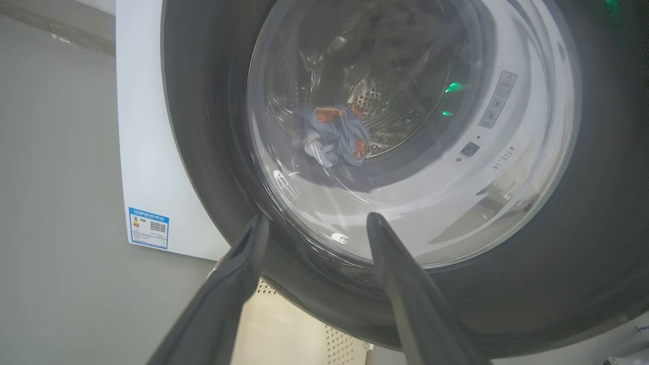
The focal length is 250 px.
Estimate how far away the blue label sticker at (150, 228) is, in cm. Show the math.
Physical size ~ 6.9 cm
Endpoints: (129, 224), (168, 232)
Size in the image = sqrt((168 - 129)**2 + (232 - 224)**2) = 40 px
Distance from the camera = focal length * physical size / size in the image = 250 * 6.9 / 40 = 43.1 cm
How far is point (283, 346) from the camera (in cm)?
49.5
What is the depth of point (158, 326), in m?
0.42
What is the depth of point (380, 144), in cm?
45.2
